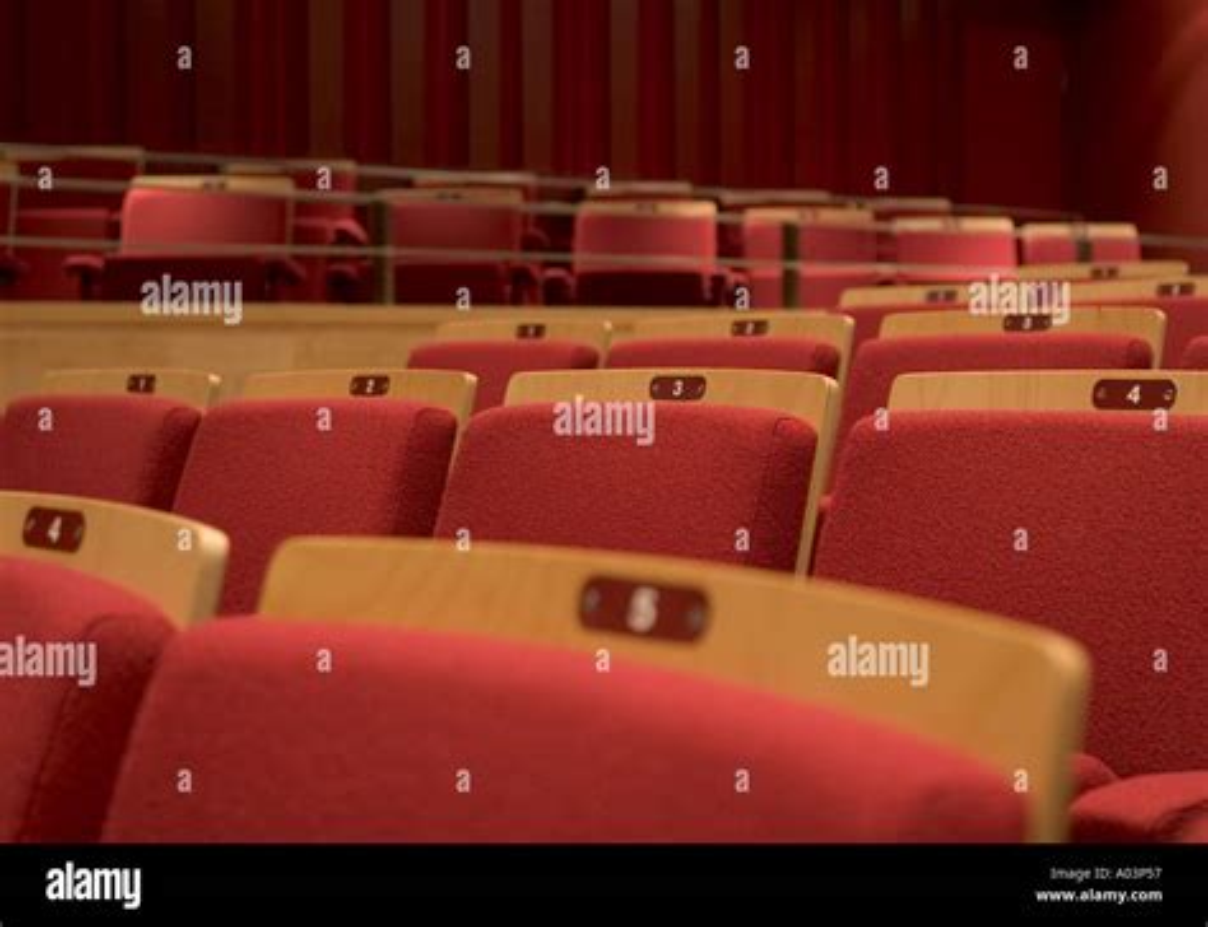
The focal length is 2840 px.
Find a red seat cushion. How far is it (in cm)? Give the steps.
Pixel: (510, 750)
Edges: (143, 727), (1015, 795)
Size in pixels = √((1015 - 143)² + (795 - 727)²) = 875 px
Physical size ≈ 46.0 cm
Depth = focal length × physical size / size in pixels = 2840 × 46.0 / 875 = 149.3 cm
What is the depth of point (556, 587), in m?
1.57
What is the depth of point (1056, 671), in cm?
142.2
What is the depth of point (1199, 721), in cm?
215.2
